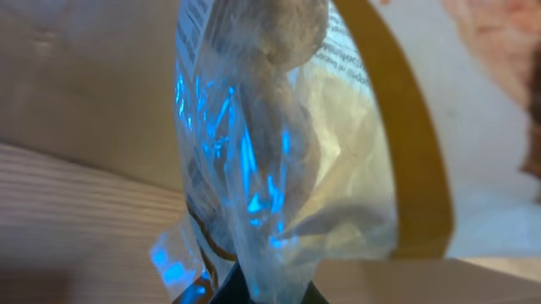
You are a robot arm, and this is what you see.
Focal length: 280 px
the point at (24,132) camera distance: 25.0 centimetres.
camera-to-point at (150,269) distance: 27.7 centimetres.
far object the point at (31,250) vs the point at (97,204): The point at (97,204).
